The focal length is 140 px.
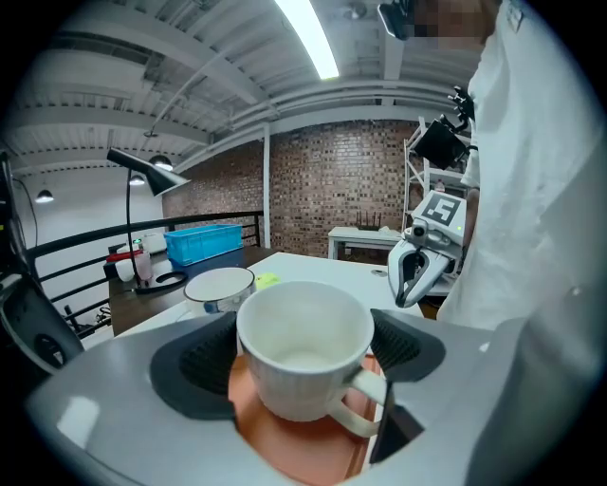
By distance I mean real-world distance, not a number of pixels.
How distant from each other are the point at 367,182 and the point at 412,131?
3.652 feet

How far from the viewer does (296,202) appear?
2344 mm

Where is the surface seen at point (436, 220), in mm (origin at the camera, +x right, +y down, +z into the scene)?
(206, -34, 176)

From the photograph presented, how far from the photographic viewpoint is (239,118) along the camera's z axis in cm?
199.8

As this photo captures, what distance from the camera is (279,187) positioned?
2.38 m

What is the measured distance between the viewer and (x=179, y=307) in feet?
0.97

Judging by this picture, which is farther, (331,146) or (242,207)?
(242,207)

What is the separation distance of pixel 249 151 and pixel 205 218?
176.2cm

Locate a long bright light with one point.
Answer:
(308, 39)

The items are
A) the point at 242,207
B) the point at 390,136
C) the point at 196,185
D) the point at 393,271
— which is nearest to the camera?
the point at 393,271

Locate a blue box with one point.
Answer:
[204,240]

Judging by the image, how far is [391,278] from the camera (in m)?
0.20

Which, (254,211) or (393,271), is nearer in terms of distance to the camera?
(393,271)

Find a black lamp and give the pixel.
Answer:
[143, 172]

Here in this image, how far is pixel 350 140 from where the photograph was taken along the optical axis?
1.85 m

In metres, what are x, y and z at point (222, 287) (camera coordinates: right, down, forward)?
(-0.088, 0.048, 0.140)

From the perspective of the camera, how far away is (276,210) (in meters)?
2.48

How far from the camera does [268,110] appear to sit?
1.75m

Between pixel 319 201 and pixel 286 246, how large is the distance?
3.160ft

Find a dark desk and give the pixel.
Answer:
(137,305)

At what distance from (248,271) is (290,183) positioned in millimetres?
2370

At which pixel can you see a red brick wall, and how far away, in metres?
(332, 181), 2.091 metres

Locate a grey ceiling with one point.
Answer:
[191, 77]
